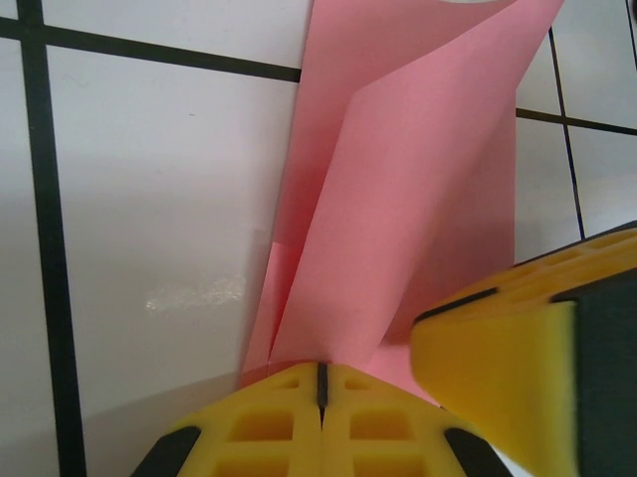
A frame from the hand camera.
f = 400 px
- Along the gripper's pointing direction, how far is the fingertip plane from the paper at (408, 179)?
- 4.7 cm
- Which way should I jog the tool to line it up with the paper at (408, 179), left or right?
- right
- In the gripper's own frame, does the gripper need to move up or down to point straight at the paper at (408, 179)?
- up
